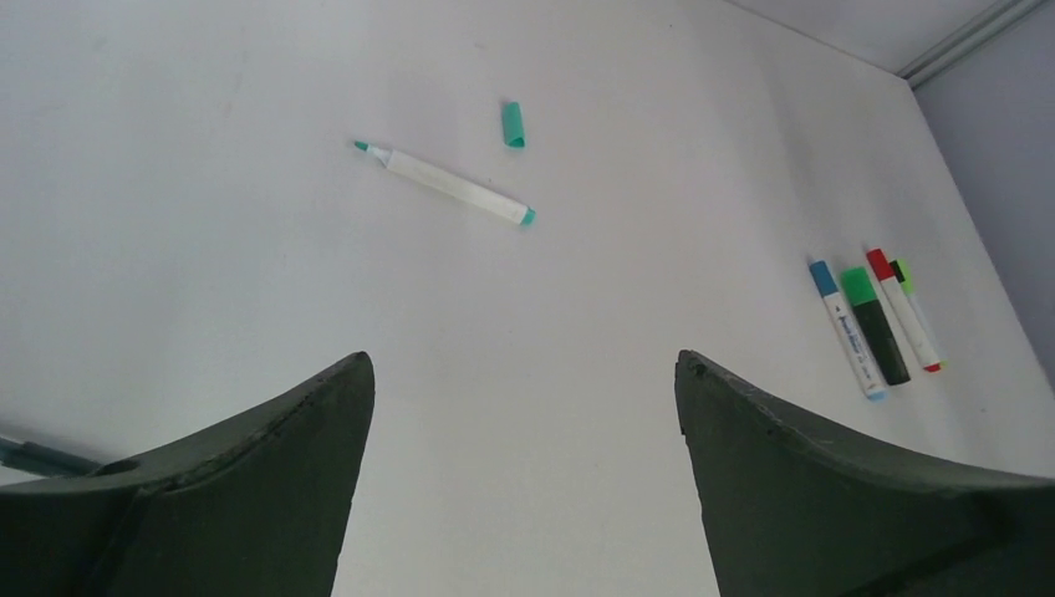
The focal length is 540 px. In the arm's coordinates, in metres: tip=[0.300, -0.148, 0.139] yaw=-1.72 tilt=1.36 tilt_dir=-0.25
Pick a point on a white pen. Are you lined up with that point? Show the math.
White pen: pixel (408, 167)
Where the gripper would land if lowered straight down: (406, 447)
Gap right in the image: about -0.018 m
Gap up in the image: about 0.155 m
Image right, in the arm's axes = (cos(yaw), sin(yaw)) = (cos(-1.72), sin(-1.72)) = (-0.149, -0.989)
Image up, in the arm's axes = (-sin(yaw), cos(yaw)) = (0.989, -0.149)
Move = gap right * image right + gap up * image up = -0.018 * (-0.149, -0.989) + 0.155 * (0.989, -0.149) = (0.156, -0.005) m
Goal = tip + move = (0.300, -0.148) + (0.156, -0.005) = (0.456, -0.153) m
Length of the move = sqrt(0.156^2 + (-0.005)^2) = 0.156 m
Lined up (within 0.02 m)? 0.156 >= 0.02, so no
